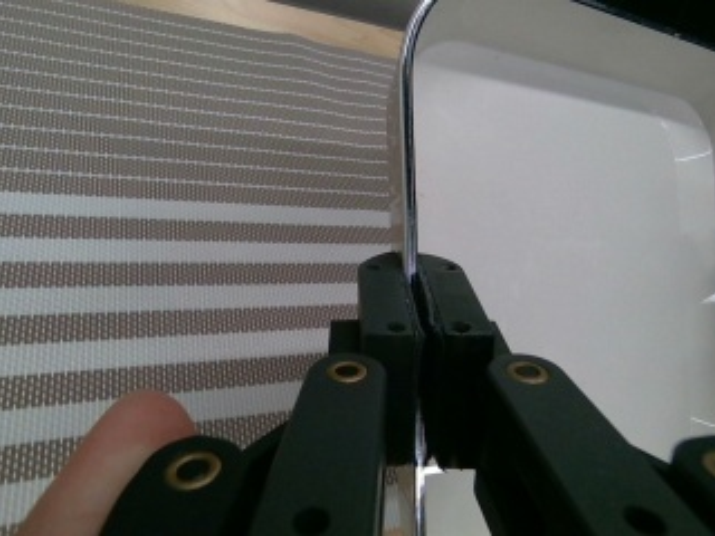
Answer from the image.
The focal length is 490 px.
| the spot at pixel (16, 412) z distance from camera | 16 centimetres |
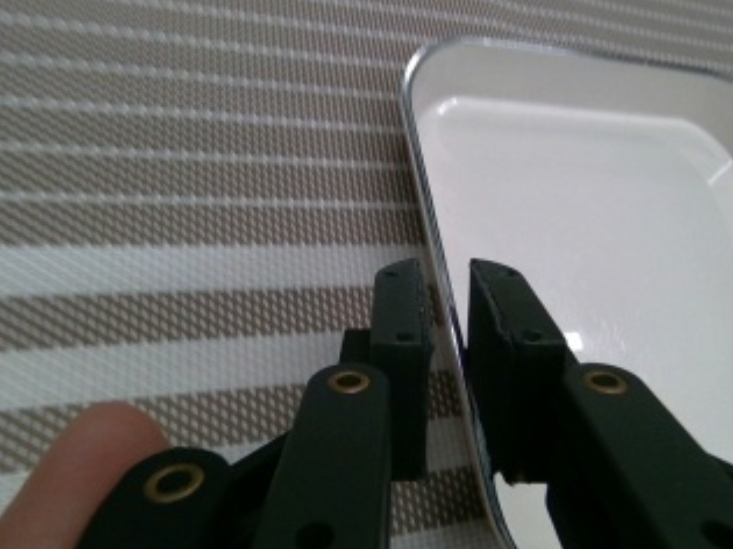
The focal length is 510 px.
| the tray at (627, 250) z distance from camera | 16 centimetres |
